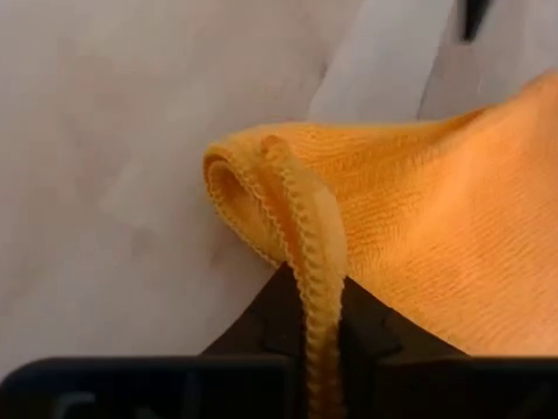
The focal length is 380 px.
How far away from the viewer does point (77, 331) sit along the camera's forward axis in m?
0.106

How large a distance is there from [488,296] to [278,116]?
100 millimetres

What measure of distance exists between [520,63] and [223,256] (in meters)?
0.198

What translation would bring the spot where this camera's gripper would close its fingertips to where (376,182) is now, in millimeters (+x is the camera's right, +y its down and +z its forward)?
(23, -28, 19)

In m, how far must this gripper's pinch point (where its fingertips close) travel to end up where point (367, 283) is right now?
0.019

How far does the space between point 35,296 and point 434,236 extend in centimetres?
12.5

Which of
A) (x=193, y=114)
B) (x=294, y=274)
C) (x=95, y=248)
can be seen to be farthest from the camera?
(x=193, y=114)

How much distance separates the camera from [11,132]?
0.411ft

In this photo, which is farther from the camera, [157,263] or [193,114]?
[193,114]

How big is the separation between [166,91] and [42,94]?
43 mm

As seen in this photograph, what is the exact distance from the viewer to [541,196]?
5.73 inches

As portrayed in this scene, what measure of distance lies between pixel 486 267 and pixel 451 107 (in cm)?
8.7

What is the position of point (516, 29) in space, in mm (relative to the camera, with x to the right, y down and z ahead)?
(140, -106, 221)

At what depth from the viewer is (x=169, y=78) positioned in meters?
0.150

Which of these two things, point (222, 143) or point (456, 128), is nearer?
point (222, 143)

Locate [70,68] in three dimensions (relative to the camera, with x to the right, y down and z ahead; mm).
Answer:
(-79, -53, 141)

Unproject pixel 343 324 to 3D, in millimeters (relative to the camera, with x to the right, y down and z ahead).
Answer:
(13, 23, 75)

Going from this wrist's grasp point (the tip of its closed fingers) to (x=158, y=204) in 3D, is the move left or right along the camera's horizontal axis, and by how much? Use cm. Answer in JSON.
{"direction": "left", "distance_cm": 5.0}

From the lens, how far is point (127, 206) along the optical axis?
12.4cm

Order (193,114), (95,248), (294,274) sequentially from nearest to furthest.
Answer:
(294,274) < (95,248) < (193,114)

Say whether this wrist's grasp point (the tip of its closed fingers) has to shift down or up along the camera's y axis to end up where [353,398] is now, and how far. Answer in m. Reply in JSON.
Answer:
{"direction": "down", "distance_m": 0.018}

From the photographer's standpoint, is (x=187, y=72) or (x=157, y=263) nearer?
(x=157, y=263)

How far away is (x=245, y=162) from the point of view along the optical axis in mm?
111

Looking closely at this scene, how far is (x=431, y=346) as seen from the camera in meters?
0.061

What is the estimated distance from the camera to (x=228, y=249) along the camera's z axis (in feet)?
0.404

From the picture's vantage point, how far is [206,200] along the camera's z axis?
5.18 inches

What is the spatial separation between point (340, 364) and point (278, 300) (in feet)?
0.063
